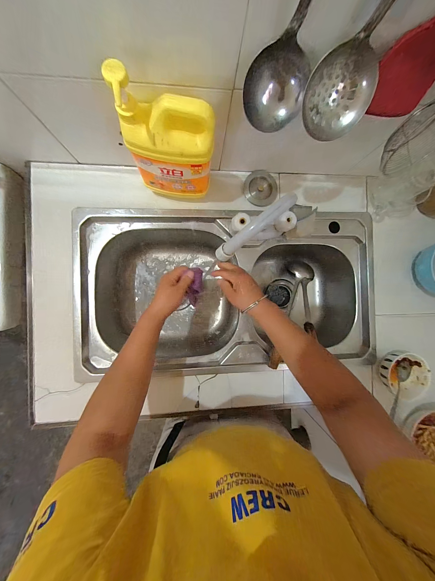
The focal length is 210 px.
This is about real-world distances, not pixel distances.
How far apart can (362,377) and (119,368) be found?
59.5 cm

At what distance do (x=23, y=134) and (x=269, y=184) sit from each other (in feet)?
1.991

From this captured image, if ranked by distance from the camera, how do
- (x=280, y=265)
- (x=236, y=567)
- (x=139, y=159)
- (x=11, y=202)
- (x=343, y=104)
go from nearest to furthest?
(x=236, y=567) → (x=343, y=104) → (x=139, y=159) → (x=11, y=202) → (x=280, y=265)

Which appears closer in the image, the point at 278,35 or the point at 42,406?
the point at 278,35

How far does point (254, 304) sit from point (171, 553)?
1.076 feet

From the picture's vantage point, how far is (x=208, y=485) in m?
0.240

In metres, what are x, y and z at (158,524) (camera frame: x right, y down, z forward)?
(-0.059, 0.232, 0.206)

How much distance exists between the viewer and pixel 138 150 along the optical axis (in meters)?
0.342

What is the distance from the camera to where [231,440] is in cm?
30.4

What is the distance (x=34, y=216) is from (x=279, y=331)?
592 mm

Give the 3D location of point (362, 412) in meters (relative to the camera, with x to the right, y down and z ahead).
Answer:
(0.206, 0.172, 0.292)

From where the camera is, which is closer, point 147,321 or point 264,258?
point 147,321

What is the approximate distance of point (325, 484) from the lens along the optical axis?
8.98 inches

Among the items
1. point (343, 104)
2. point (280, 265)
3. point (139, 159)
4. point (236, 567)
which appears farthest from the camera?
point (280, 265)

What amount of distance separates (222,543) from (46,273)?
1.876 ft

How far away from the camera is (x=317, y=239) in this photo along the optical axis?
537 mm

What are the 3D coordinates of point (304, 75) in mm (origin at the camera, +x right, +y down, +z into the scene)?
(114, -281, 271)

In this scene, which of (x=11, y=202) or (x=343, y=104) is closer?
(x=343, y=104)

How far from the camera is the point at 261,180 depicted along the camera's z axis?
505 mm

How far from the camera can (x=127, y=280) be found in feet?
2.095

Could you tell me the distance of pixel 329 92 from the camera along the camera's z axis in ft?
0.944

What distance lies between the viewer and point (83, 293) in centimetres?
48.1

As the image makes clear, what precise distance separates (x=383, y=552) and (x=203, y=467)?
17.8cm
